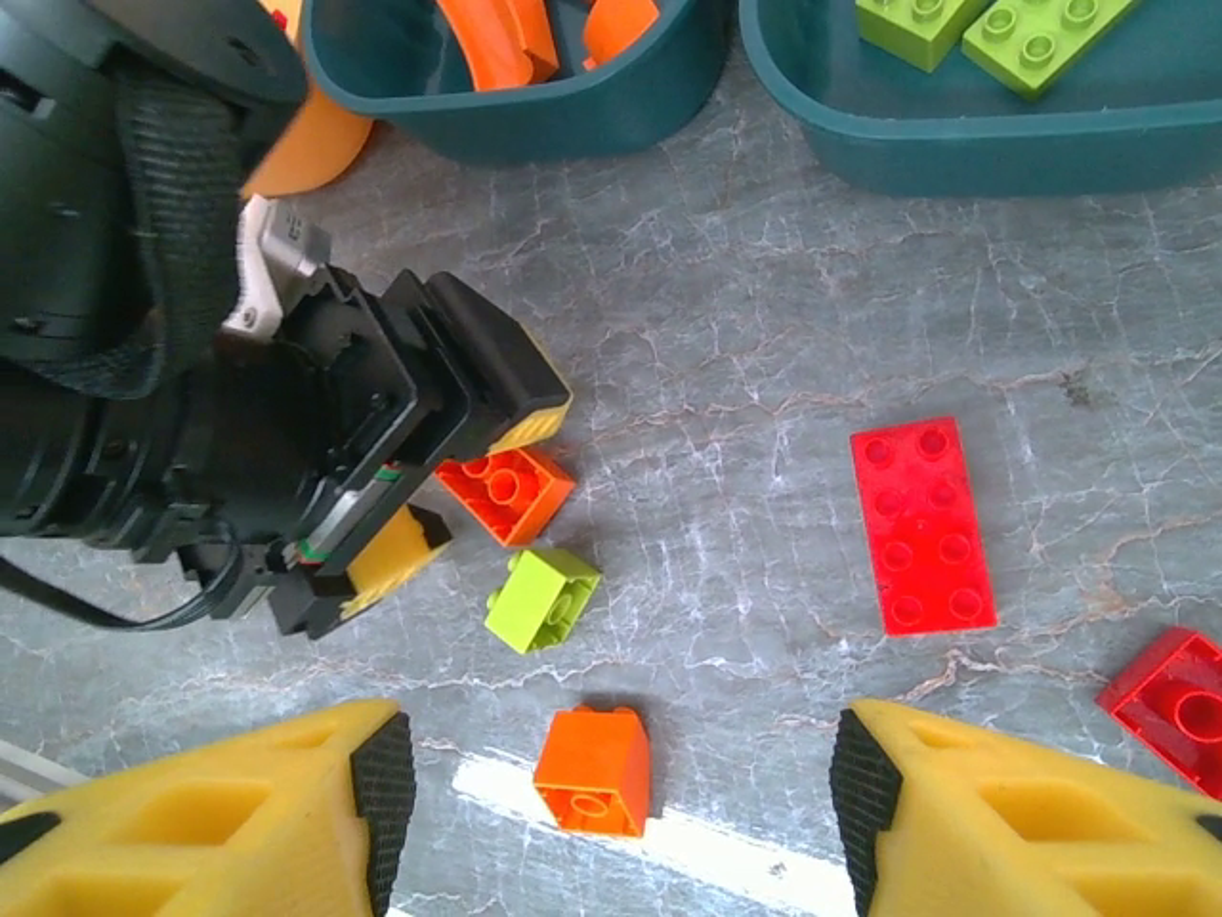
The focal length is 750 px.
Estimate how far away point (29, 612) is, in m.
0.401
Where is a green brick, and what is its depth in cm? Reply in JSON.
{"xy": [537, 606], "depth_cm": 25.5}
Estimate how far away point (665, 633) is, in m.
0.270
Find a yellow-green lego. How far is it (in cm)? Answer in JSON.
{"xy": [919, 42], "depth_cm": 24.5}
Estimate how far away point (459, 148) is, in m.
0.294
